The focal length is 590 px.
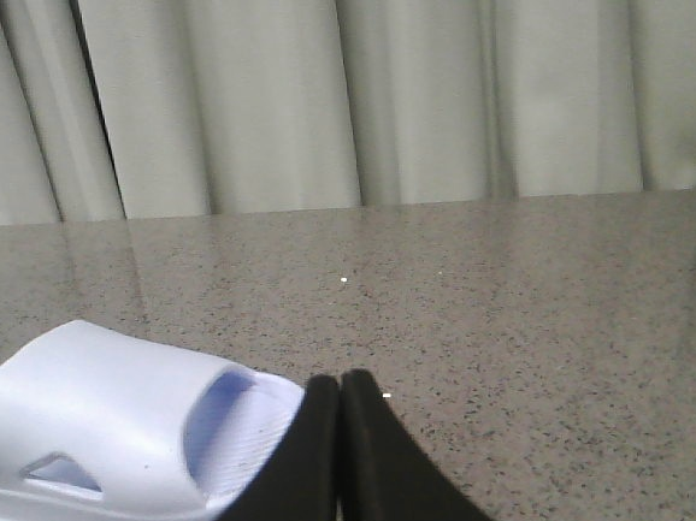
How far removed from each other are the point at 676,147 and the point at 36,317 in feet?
1.978

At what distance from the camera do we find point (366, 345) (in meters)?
0.350

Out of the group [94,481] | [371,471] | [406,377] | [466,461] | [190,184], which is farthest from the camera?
[190,184]

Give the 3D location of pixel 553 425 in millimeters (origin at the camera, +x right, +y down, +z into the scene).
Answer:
(93, 74, 269)

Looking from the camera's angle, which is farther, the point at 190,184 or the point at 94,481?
the point at 190,184

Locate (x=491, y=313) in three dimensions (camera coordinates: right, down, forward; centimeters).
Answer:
(9.2, 3.4, 37.8)

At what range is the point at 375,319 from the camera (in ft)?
1.250

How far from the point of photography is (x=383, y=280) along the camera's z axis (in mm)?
439

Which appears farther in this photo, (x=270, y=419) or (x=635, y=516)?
(x=270, y=419)

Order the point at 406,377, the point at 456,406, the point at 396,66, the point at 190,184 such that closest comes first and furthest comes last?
the point at 456,406, the point at 406,377, the point at 396,66, the point at 190,184

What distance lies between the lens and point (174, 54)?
1.965 feet

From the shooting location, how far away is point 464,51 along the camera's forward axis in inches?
22.75

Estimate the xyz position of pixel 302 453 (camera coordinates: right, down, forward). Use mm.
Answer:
(-6, 27, 84)

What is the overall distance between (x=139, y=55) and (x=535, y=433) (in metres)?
0.522

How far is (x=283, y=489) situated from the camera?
2.96 inches

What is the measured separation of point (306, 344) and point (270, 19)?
367 mm

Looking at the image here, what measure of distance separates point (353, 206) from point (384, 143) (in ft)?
0.242

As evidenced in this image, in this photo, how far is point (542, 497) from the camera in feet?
0.752

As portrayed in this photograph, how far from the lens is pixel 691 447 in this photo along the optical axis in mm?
250

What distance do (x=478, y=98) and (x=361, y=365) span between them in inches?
14.55

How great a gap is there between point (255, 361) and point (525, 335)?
0.159 m

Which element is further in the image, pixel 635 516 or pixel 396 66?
pixel 396 66

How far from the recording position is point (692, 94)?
0.586 metres
